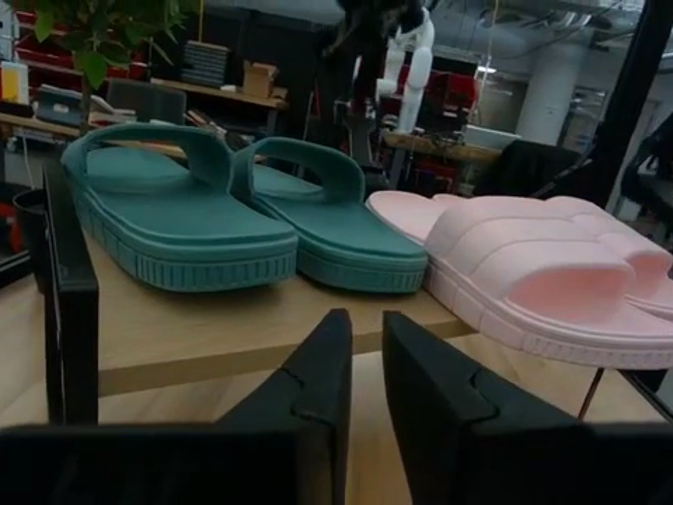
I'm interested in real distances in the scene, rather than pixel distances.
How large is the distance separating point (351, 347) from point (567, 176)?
2.485 feet

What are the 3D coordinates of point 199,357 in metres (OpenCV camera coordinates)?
(-0.055, 0.042, 0.180)

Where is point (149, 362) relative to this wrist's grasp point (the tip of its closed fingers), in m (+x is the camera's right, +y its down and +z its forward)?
(-0.078, 0.021, 0.059)

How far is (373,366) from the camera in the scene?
0.466 metres

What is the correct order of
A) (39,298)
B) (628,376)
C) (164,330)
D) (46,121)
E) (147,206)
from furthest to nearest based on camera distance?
(46,121) > (628,376) > (39,298) > (147,206) > (164,330)

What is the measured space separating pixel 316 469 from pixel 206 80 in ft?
15.405

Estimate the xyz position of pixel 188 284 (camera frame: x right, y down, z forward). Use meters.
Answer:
(-0.065, 0.014, 0.197)

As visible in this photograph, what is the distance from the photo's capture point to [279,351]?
0.203m

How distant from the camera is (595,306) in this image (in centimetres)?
23.9

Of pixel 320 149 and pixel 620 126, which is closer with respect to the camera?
pixel 320 149

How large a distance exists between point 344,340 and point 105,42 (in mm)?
461

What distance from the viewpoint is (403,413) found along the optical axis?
8.8 centimetres

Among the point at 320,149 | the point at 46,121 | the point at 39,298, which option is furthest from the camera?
the point at 46,121

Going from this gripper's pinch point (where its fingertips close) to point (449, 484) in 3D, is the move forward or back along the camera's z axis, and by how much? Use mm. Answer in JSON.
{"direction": "back", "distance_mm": 44}

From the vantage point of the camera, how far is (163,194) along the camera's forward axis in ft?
0.903

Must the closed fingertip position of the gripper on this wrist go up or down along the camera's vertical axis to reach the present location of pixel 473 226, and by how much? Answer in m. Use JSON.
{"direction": "up", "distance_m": 0.035}

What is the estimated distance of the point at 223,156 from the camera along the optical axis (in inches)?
12.44

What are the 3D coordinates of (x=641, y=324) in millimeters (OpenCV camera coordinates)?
(162, 38, 243)

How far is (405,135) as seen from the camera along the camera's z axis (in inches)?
100.25

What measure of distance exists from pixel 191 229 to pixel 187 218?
0.88 inches

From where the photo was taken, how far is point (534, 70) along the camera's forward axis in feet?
14.388

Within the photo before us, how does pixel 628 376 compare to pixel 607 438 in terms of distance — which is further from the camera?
pixel 628 376

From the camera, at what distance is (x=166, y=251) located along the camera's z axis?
192 mm

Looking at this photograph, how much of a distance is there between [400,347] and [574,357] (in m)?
0.174

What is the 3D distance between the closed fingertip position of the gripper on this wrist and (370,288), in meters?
0.150

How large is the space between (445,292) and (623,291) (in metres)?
0.092

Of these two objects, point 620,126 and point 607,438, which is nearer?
point 607,438
